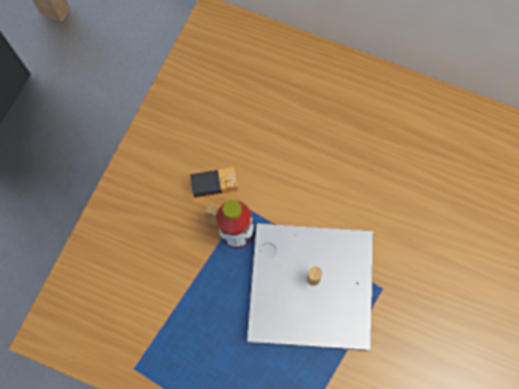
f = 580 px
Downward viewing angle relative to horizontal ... 68 deg
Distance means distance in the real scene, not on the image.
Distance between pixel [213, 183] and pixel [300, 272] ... 23.6 centimeters
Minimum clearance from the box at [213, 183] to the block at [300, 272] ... 8.4 centimeters
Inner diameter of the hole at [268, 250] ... 3.1 centimeters
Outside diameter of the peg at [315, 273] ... 2.5 centimeters
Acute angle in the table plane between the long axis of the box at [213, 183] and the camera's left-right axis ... 10 deg
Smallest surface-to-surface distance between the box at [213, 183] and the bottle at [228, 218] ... 5.3 centimeters
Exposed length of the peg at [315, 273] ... 4.8 centimeters
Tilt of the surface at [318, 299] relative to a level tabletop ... 0 deg
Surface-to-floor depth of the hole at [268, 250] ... 0.8 centimeters
